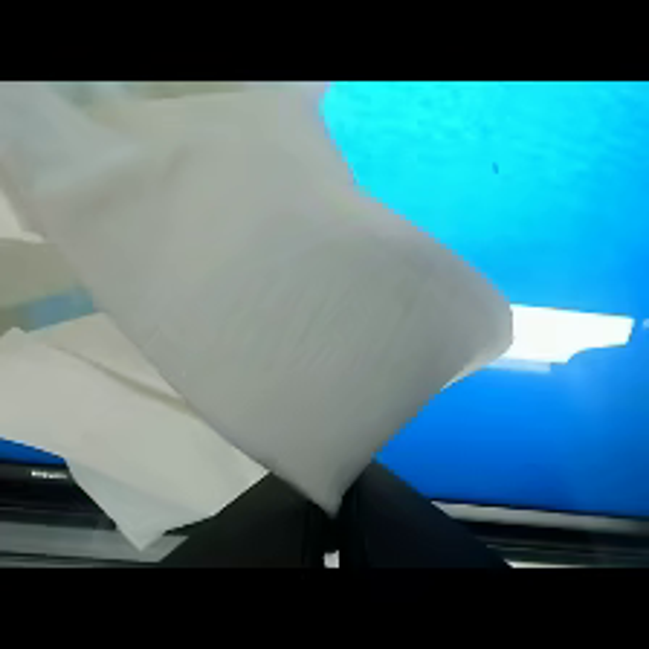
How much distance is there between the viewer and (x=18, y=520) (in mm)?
460

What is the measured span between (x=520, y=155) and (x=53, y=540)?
1.282ft

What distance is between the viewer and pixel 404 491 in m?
0.140

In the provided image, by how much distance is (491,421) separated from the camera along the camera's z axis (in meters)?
0.452

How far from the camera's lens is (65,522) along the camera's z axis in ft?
1.527

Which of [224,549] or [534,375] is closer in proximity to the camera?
[224,549]

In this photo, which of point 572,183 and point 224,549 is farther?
point 572,183

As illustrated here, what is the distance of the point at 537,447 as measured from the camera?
1.519 ft

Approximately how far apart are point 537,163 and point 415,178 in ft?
0.216

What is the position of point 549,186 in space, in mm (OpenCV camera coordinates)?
(147, -96, 366)

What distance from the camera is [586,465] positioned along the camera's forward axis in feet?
1.545

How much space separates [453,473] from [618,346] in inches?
5.38

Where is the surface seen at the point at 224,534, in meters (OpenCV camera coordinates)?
(-0.010, 0.031, 0.116)

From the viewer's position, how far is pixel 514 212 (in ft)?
1.223

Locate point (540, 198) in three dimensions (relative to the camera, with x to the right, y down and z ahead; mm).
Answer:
(143, -90, 369)

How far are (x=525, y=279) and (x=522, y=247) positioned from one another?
2.1 cm

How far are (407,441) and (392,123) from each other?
212mm

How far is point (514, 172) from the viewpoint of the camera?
0.362 metres

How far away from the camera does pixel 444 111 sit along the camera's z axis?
34.9cm

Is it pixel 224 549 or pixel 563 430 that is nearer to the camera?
pixel 224 549

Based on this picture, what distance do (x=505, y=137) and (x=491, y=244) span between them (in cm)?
5.9
